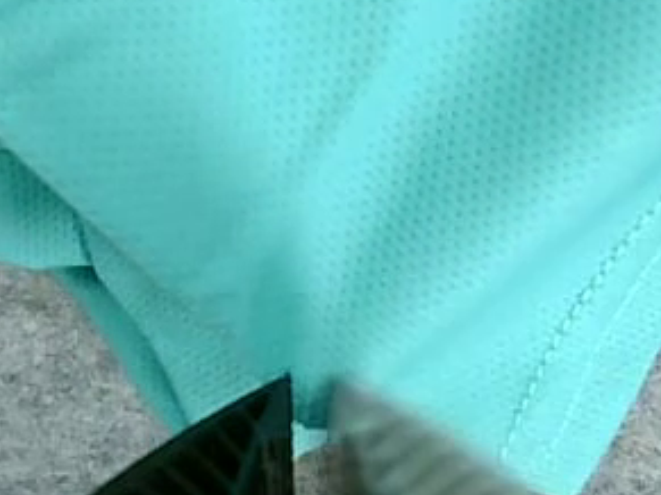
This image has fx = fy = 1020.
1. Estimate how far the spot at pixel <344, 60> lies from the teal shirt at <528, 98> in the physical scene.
22 mm
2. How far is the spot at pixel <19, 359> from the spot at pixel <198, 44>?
83 mm
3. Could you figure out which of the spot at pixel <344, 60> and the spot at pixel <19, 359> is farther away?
The spot at pixel <19, 359>
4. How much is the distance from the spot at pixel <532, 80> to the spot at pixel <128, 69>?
48 mm
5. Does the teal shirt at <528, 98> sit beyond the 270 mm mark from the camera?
Nope
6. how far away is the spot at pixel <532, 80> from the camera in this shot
122 mm
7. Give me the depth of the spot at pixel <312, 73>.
122 mm
